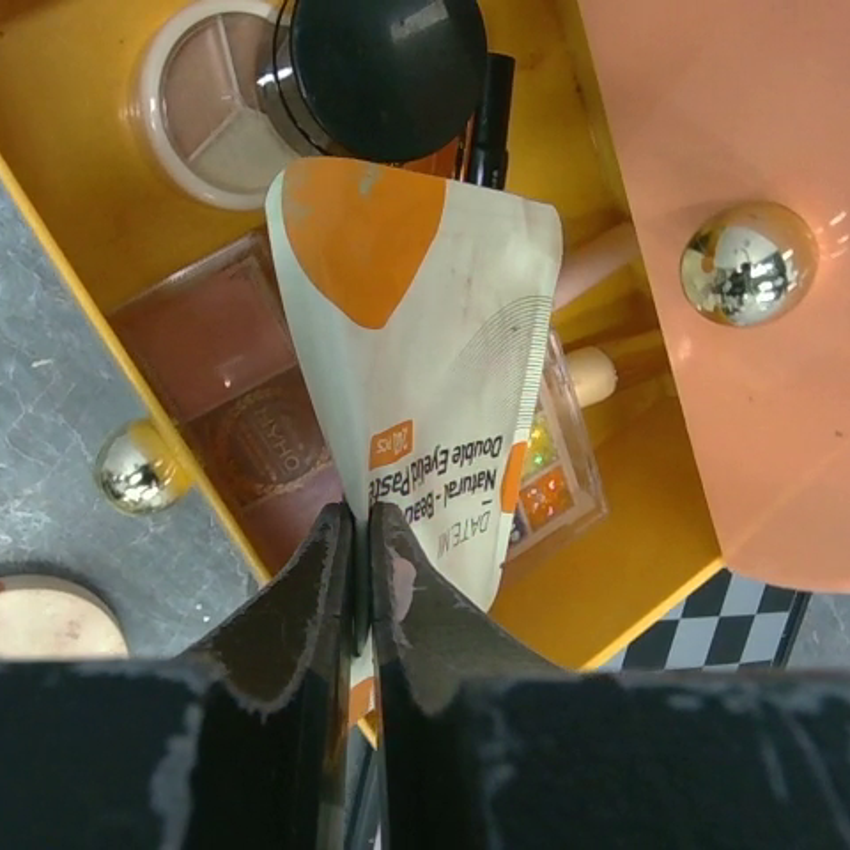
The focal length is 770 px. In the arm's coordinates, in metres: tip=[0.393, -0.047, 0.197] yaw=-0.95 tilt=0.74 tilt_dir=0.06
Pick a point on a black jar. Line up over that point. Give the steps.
Black jar: at (378, 61)
Where the gripper would land: (247, 432)
Offset right in the picture ≈ 0.021 m
Offset up in the picture ≈ 0.089 m
Picture right, in the arm's axes = (cos(yaw), sin(yaw)) = (cos(-0.95), sin(-0.95)) = (0.582, -0.813)
Picture up, in the arm's axes = (-sin(yaw), cos(yaw)) = (0.813, 0.582)
Move = offset right * picture right + offset up * picture up = 0.021 * (0.582, -0.813) + 0.089 * (0.813, 0.582) = (0.085, 0.035) m
Goal = tip + move = (0.393, -0.047) + (0.085, 0.035) = (0.478, -0.012) m
Distance to move = sqrt(0.085^2 + 0.035^2) = 0.092 m
Lined up before moving (within 0.02 m)? 0.092 >= 0.02, so no
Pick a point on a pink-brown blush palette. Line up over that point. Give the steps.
Pink-brown blush palette: at (232, 379)
Where the gripper would land: (247, 432)
Offset right in the picture ≈ -0.003 m
Offset up in the picture ≈ 0.015 m
Picture right, in the arm's axes = (cos(yaw), sin(yaw)) = (cos(-0.95), sin(-0.95)) = (0.582, -0.813)
Picture up, in the arm's axes = (-sin(yaw), cos(yaw)) = (0.813, 0.582)
Move = offset right * picture right + offset up * picture up = -0.003 * (0.582, -0.813) + 0.015 * (0.813, 0.582) = (0.010, 0.011) m
Goal = tip + move = (0.393, -0.047) + (0.010, 0.011) = (0.403, -0.036) m
Distance to move = sqrt(0.010^2 + 0.011^2) = 0.015 m
Lined up before moving (within 0.02 m)? 0.015 < 0.02, so yes
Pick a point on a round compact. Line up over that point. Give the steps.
Round compact: at (211, 107)
Where the gripper would land: (247, 432)
Offset right in the picture ≈ -0.006 m
Offset up in the picture ≈ 0.083 m
Picture right, in the arm's axes = (cos(yaw), sin(yaw)) = (cos(-0.95), sin(-0.95)) = (0.582, -0.813)
Picture up, in the arm's axes = (-sin(yaw), cos(yaw)) = (0.813, 0.582)
Move = offset right * picture right + offset up * picture up = -0.006 * (0.582, -0.813) + 0.083 * (0.813, 0.582) = (0.064, 0.053) m
Goal = tip + move = (0.393, -0.047) + (0.064, 0.053) = (0.457, 0.006) m
Distance to move = sqrt(0.064^2 + 0.053^2) = 0.083 m
Lined up before moving (within 0.02 m)? 0.083 >= 0.02, so no
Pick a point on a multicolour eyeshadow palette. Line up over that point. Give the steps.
Multicolour eyeshadow palette: at (546, 487)
Where the gripper would land: (247, 432)
Offset right in the picture ≈ 0.091 m
Offset up in the picture ≈ -0.026 m
Picture right, in the arm's axes = (cos(yaw), sin(yaw)) = (cos(-0.95), sin(-0.95)) = (0.582, -0.813)
Picture up, in the arm's axes = (-sin(yaw), cos(yaw)) = (0.813, 0.582)
Move = offset right * picture right + offset up * picture up = 0.091 * (0.582, -0.813) + (-0.026) * (0.813, 0.582) = (0.032, -0.089) m
Goal = tip + move = (0.393, -0.047) + (0.032, -0.089) = (0.425, -0.136) m
Distance to move = sqrt(0.032^2 + (-0.089)^2) = 0.095 m
Lined up before moving (within 0.02 m)? 0.095 >= 0.02, so no
